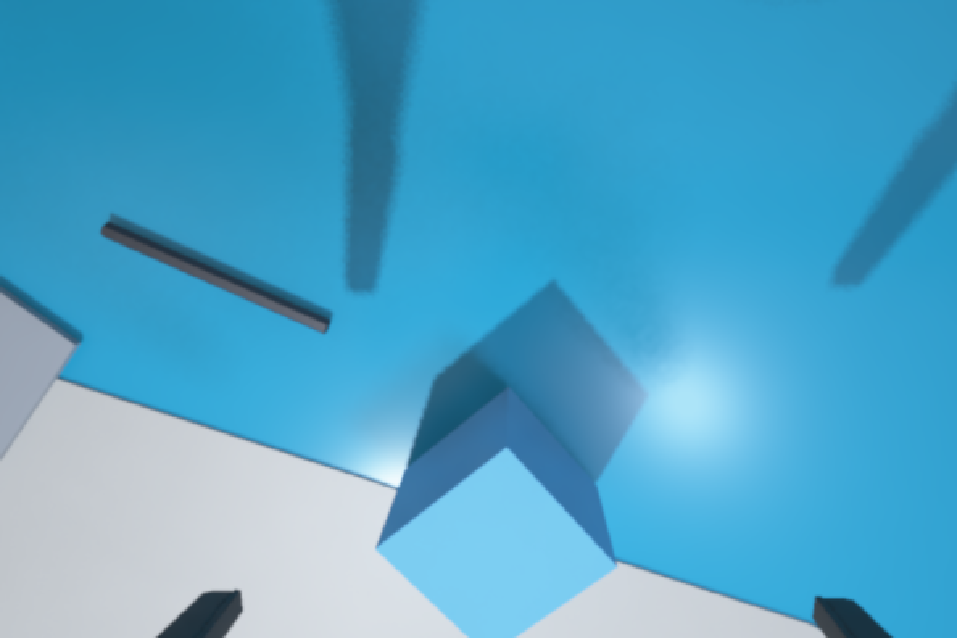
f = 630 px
What would it take, sideways and vertically, for the arm to point at the cube located at (498, 526)? [millimeters]
Answer: Left by 6mm, then up by 2mm.
From the wrist camera, does the driver bit show up left or right of the gripper?
Answer: Left.
Work out where to send the fingers, relative to themselves, to reach the point at (783, 250). [millimeters]
Answer: Right by 62mm, then up by 57mm, then forward by 60mm.
Distance from the jaw tips to the driver bit along the approach axis? [millimeters]
Answer: Approximately 54mm.
From the wrist camera, does the point at (772, 543) show up left or right of the gripper?
Answer: Right.
Please estimate how far the cube located at (498, 526) lies ahead of the gripper tips along its pointing axis. [millimeters]
Answer: Approximately 24mm.
Give me the range from the camera to the point at (772, 543). [millimeters]
Answer: Approximately 179mm.
